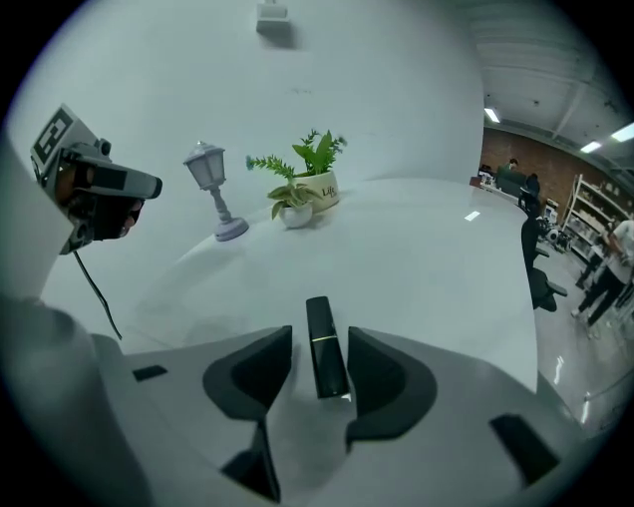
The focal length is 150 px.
Find the distance between the surface at 365,135 and the black lipstick tube at pixel 324,348. (in cm) -> 63.7 cm.
The surface at 447,193 or the black lipstick tube at pixel 324,348, which one's closer? -> The black lipstick tube at pixel 324,348.
Which sits further from the lens, the surface at 209,281 or the surface at 256,194? -> The surface at 256,194.
farther from camera: the surface at 366,213 or the surface at 346,285? -> The surface at 366,213.
The surface at 346,285 and the surface at 366,213: distance, in cm? -> 19.8 cm.
Find the depth of the surface at 452,320. (in cm) -> 10.2 cm.
